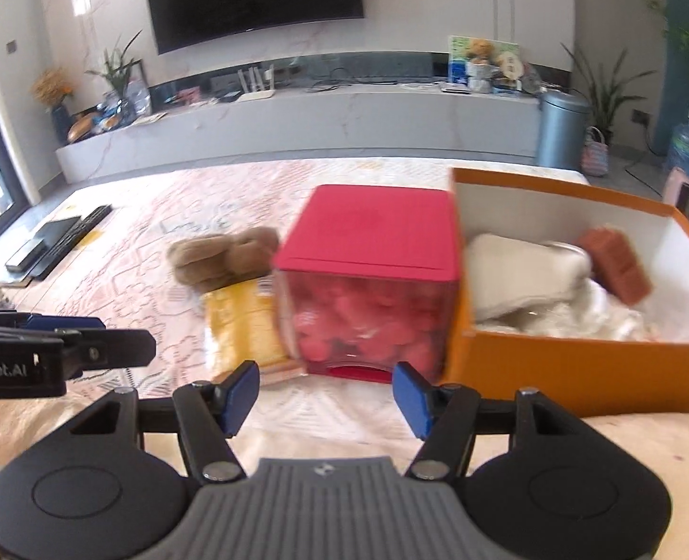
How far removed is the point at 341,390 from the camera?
0.279m

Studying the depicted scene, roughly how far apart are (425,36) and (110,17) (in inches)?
76.24

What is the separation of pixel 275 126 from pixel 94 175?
1401 mm

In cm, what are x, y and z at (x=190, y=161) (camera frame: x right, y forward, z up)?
(-88.6, 184.7, 69.2)

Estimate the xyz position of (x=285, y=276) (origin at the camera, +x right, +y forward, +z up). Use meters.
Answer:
(-0.039, 0.231, 0.002)

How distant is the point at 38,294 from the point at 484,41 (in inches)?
80.01

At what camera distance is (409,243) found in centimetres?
23.0

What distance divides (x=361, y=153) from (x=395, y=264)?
5.309 feet

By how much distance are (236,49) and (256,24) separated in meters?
0.224

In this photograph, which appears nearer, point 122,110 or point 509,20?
point 509,20

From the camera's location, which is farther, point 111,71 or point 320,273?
point 111,71

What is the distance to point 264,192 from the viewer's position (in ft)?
1.802

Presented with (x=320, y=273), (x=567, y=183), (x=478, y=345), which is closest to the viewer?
(x=478, y=345)

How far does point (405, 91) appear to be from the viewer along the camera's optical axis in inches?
59.99

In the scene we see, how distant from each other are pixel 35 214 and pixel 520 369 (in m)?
2.791

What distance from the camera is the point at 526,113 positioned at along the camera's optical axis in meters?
1.463

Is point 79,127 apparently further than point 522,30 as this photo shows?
Yes

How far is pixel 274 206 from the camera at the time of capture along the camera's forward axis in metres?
0.513

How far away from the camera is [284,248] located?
0.235 meters

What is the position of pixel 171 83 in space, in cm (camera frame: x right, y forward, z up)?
(-107.2, 178.3, 124.0)

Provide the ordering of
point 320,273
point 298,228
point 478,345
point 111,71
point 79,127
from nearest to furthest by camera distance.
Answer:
point 478,345
point 320,273
point 298,228
point 111,71
point 79,127

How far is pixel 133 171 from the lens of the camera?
6.247ft

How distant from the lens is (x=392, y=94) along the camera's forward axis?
152.8 cm
